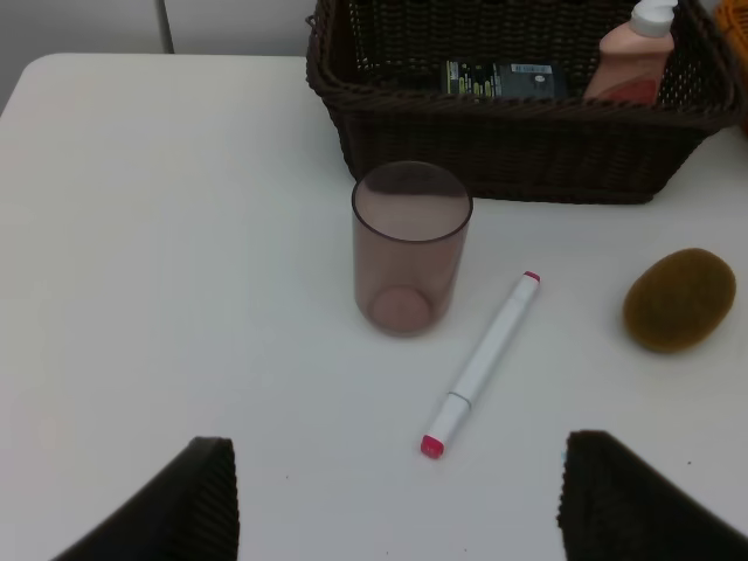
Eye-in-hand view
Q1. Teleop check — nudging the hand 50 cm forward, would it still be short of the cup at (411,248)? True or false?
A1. false

